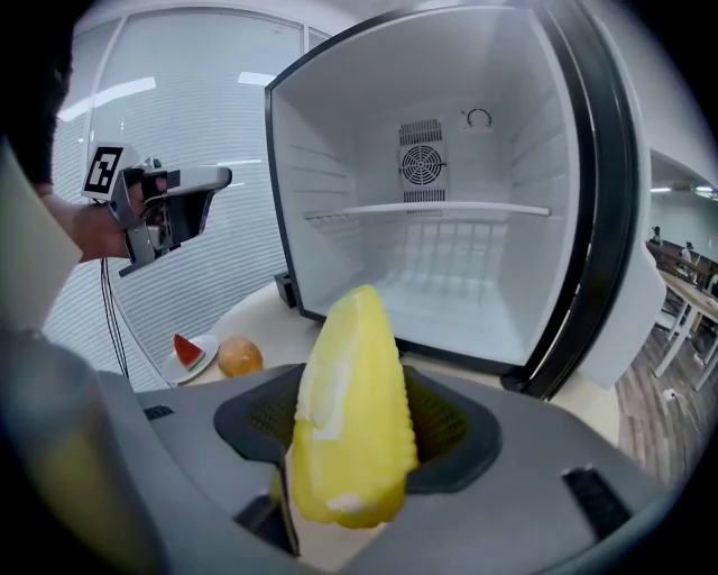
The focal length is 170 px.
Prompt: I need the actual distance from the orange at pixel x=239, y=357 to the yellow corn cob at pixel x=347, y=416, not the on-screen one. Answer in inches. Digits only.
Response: 8.8

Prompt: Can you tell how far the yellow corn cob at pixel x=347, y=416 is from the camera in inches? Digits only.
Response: 2.9

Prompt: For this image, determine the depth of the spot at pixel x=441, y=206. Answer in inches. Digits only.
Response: 6.9

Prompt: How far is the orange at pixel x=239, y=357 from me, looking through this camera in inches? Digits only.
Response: 8.3

